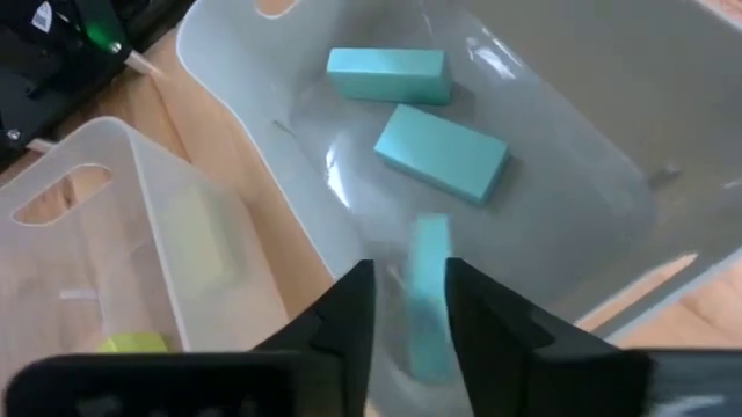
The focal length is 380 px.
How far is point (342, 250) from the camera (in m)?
0.174
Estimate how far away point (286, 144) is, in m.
0.209
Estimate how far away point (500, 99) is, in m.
0.193
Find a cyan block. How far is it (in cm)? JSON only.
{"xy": [402, 75], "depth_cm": 18.1}
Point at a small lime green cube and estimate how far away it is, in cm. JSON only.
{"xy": [143, 342], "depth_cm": 21.0}
